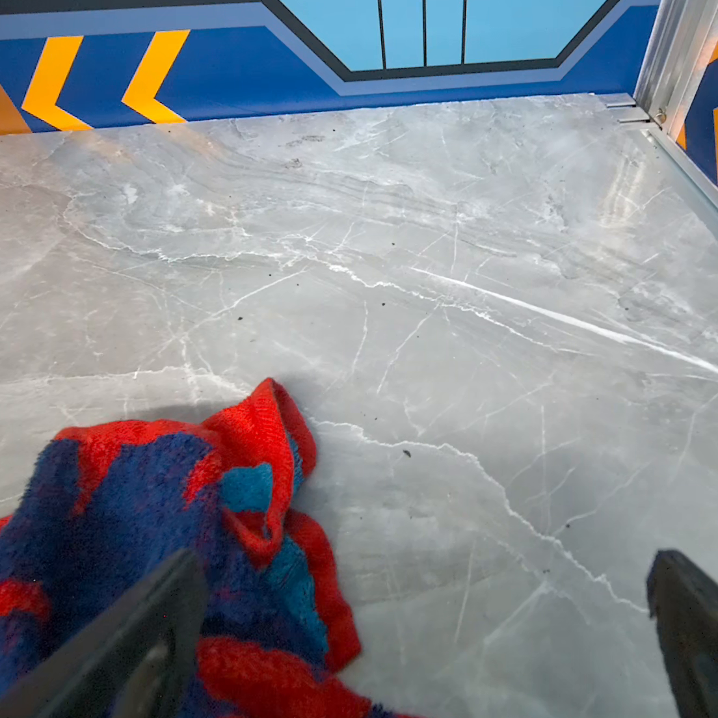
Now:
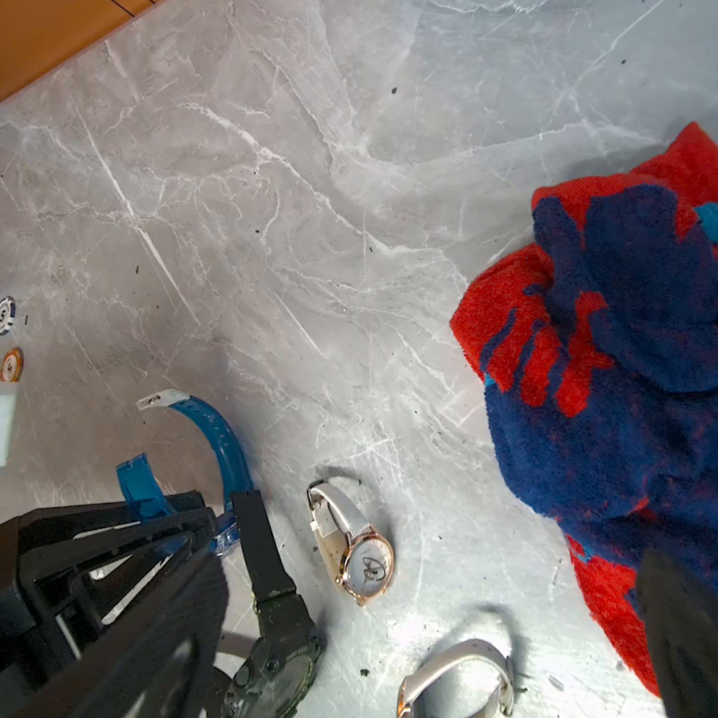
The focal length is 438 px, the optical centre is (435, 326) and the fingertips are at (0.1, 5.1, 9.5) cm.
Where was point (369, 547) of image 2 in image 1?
out of view
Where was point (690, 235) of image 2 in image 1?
[196, 500]
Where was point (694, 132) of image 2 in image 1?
[264, 387]
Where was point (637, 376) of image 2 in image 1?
out of view
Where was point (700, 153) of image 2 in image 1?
[262, 408]
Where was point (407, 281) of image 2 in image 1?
out of view
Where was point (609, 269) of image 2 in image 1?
[103, 544]
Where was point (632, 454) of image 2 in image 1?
out of view
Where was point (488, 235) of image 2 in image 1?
[13, 490]
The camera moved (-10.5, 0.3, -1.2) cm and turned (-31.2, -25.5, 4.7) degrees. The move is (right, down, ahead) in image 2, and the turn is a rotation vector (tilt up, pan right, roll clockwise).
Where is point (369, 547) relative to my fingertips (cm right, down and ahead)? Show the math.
Same point in image 1: out of view, so can't triangulate
Depth by eye ≈ 23.8 cm
Right of the camera ≈ -3.6 cm
Down from the camera ≈ 11.2 cm
From the fingertips = (right, down, depth) - fingertips = (-3.6, 11.2, 23.8) - (0.1, 5.1, 9.5) = (-3.7, 6.1, 14.3) cm
Would closing now pinch that exact spot? no
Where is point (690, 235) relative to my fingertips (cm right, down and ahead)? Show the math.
Same point in image 1: (196, 500)
Lens distortion: small
With the camera's turn undone = (196, 500) rotated by (31.2, 25.5, -4.7) degrees = (424, 252)
Parallax in x = 424 - 690 = -266 px
Pixels from centre = 424 - 435 = -11 px
Depth = (focal length · move right - pixels from centre · move ahead) / parallax = (438 · (-10.5) - (-11) · (-1.2)) / (-266) = (-4599 - 13.2) / (-266) = -4612.2 / (-266) = 17.3 cm
Right of the camera ≈ 10.1 cm
Down from the camera ≈ -3.3 cm
From the fingertips = (right, down, depth) - fingertips = (10.1, -3.3, 17.3) - (0.1, 5.1, 9.5) = (10.0, -8.4, 7.8) cm
Would closing now pinch that exact spot? no
